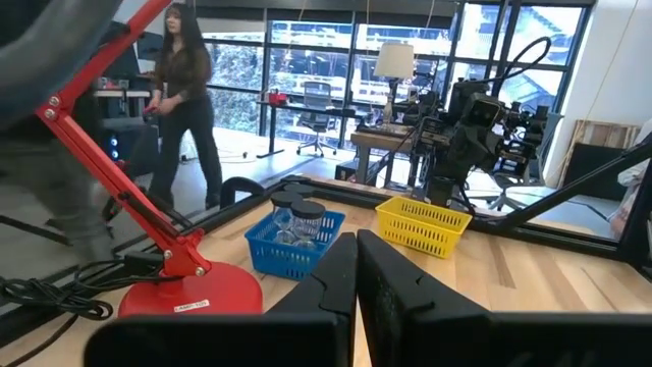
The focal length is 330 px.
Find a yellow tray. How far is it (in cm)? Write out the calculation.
Location: (422, 225)
Endpoints: (378, 215), (460, 237)
Size in pixels = sqrt((460 - 378)^2 + (237 - 215)^2) = 85 px
True size ≈ 14.2 cm
Distance = focal length * true size / size in pixels = 330 * 14.2 / 85 = 55.1 cm
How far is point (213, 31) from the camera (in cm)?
473.4
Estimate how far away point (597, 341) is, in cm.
3.5
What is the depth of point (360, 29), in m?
4.22
